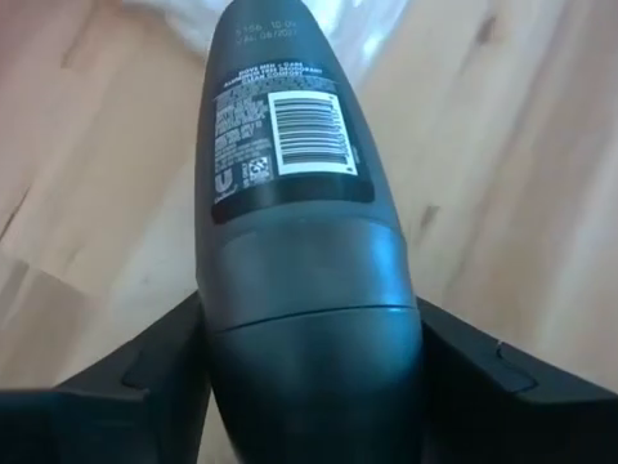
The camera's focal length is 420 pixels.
Operator: Relative to my fingertips, how far to the side is the dark grey oval deodorant stick at <294, 245>? Report lengths in mm.
Robot: 5 to the left
Operator: Based on the hand-eye camera, up or down to aim at the dark grey oval deodorant stick at <294, 245>?
Robot: up
